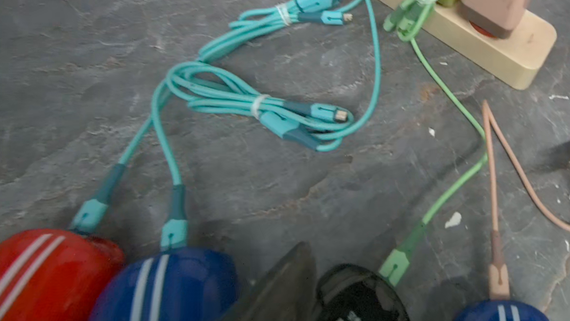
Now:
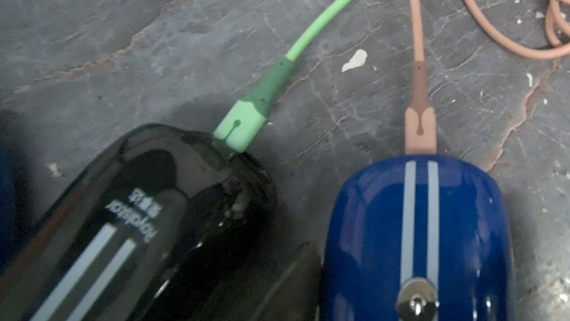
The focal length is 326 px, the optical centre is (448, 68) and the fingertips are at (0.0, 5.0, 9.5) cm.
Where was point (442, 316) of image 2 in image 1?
out of view
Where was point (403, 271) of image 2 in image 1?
out of view
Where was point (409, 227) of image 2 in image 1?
out of view
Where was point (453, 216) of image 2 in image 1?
out of view
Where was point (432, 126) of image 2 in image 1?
[507, 278]
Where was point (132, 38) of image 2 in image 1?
[309, 189]
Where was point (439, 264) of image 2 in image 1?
out of view
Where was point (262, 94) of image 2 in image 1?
[409, 247]
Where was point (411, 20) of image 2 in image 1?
[490, 196]
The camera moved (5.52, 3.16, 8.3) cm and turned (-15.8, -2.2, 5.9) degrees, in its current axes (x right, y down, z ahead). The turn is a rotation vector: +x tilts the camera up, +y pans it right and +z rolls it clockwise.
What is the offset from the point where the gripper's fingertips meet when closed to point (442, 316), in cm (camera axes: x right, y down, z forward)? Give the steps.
Same point in image 1: out of view, so can't triangulate
Estimated depth ≈ 7.8 cm
Right of the camera ≈ -0.1 cm
Down from the camera ≈ 5.5 cm
From the fingertips = (right, down, depth) - fingertips = (-0.1, 5.5, 7.8) - (0.0, 5.0, 9.5) = (-0.1, 0.5, -1.7) cm
Between the fingers? yes
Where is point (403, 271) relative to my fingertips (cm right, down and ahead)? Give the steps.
Same point in image 1: out of view, so can't triangulate
Estimated depth ≈ 8.2 cm
Right of the camera ≈ -1.1 cm
Down from the camera ≈ 4.8 cm
From the fingertips = (right, down, depth) - fingertips = (-1.1, 4.8, 8.2) - (0.0, 5.0, 9.5) = (-1.1, -0.2, -1.3) cm
Between the fingers? yes
